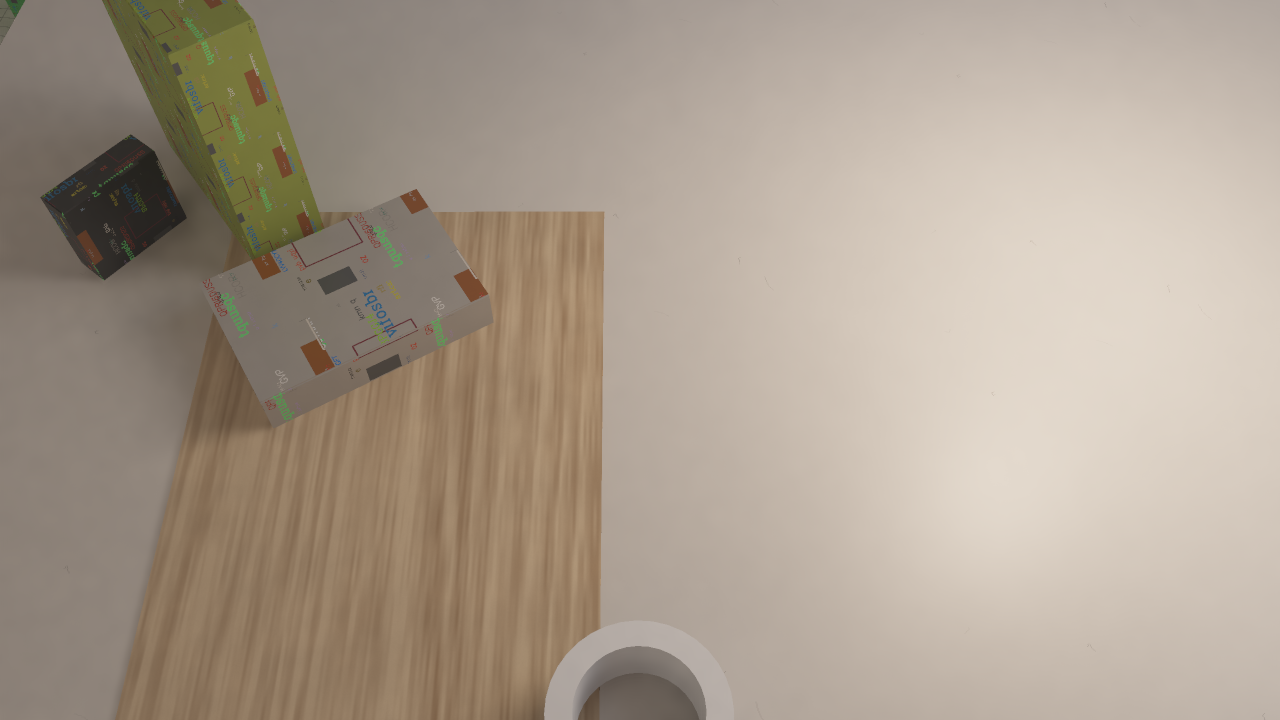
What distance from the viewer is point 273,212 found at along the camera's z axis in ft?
2.76

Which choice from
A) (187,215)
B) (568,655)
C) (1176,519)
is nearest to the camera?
(568,655)

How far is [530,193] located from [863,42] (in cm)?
34.1

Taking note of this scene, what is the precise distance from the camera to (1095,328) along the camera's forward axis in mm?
859

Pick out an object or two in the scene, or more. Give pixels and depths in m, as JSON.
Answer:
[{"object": "book", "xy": [346, 305], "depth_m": 0.820}]

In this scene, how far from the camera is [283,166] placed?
81.6cm

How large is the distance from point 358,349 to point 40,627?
0.26m

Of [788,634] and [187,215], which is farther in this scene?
[187,215]

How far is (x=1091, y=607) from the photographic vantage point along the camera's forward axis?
0.74 metres

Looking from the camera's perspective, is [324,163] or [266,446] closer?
[266,446]

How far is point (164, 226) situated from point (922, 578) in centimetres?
62.4

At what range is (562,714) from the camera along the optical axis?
2.124 ft

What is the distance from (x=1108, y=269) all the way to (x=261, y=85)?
0.64 metres

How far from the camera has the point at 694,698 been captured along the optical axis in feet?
2.26

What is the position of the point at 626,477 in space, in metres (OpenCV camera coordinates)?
(-0.009, 0.080, 0.786)

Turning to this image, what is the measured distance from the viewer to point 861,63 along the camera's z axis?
1.01 meters

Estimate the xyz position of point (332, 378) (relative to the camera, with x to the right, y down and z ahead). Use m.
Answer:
(-0.213, 0.013, 0.798)

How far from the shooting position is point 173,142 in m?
0.92
